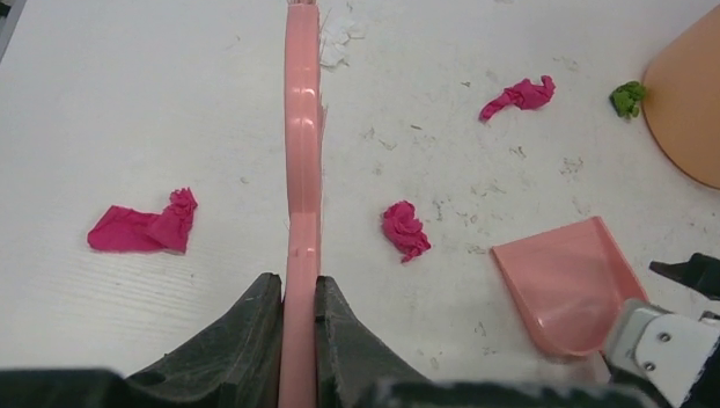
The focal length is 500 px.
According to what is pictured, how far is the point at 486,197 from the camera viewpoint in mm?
538

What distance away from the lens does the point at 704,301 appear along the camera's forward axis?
23.13 inches

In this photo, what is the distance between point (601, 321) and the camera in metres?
0.531

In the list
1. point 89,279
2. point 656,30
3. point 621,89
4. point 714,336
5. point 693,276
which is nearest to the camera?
point 714,336

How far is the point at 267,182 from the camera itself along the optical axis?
1.513ft

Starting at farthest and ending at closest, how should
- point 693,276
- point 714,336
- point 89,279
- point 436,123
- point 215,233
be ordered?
point 436,123, point 215,233, point 89,279, point 693,276, point 714,336

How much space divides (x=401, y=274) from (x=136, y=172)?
0.844 ft

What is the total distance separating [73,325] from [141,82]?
0.224 meters

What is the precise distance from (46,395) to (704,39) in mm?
709

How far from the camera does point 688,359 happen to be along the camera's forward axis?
299 mm

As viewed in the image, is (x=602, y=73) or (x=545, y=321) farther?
(x=602, y=73)

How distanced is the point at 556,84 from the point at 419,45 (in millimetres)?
179

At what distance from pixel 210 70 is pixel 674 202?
55.3 centimetres

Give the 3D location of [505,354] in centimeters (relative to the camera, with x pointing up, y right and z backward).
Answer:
(-14.3, 13.7, -48.3)

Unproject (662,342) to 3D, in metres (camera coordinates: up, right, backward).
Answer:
(-0.081, 0.176, -0.303)

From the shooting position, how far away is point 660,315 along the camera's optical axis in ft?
1.010

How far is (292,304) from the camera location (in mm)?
122

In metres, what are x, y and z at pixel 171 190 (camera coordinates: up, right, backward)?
(0.012, -0.166, -0.428)

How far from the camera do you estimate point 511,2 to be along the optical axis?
650 millimetres

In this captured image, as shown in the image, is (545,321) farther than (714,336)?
Yes

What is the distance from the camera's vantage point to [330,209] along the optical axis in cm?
47.3

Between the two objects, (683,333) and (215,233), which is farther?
(215,233)

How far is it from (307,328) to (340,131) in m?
0.403
